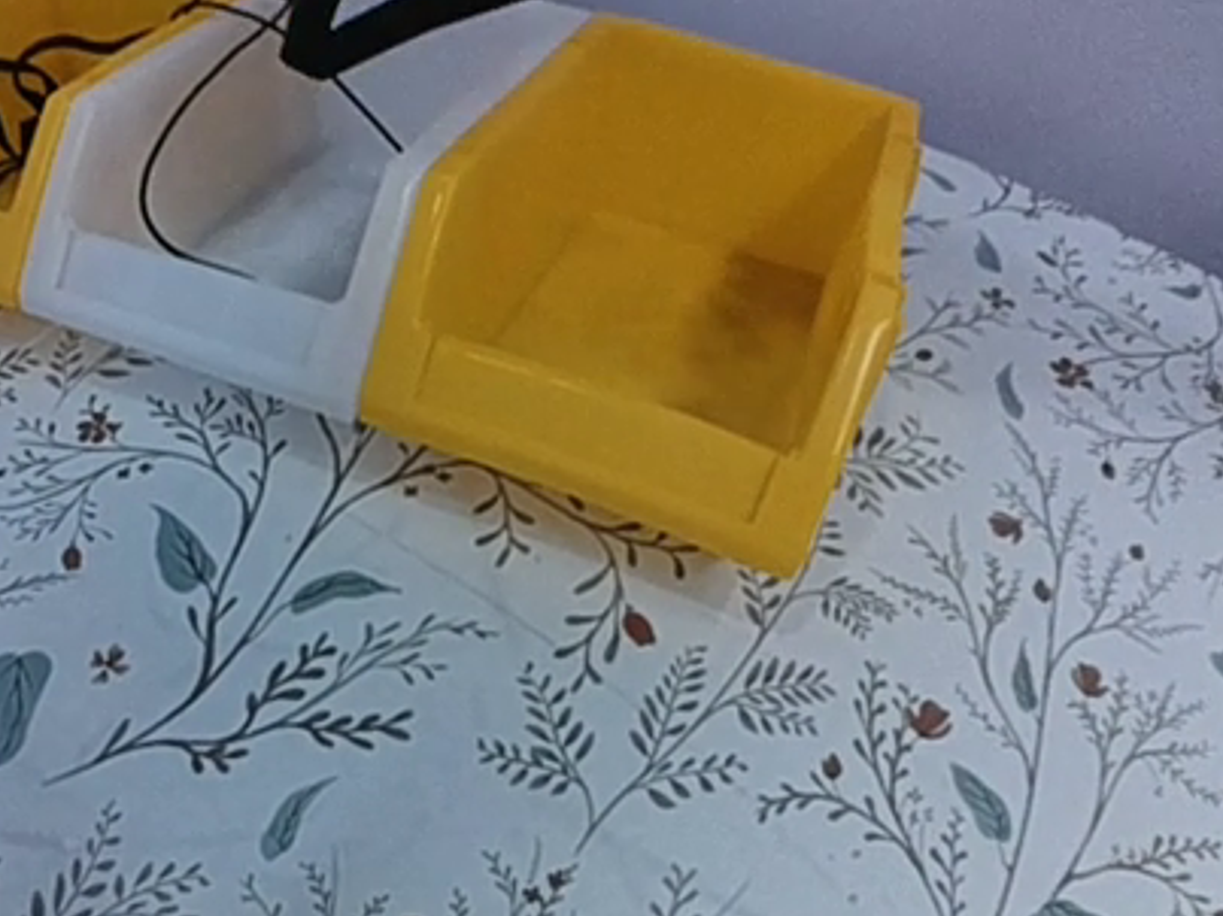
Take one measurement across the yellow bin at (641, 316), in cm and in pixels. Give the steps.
True size ≈ 12.2 cm
Opposite edges: (422, 185), (887, 354)
Size in the image = √((887 - 422)² + (354 - 185)²) = 495 px
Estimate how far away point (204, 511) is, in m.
0.281
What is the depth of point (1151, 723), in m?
0.243
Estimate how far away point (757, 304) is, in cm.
35.2
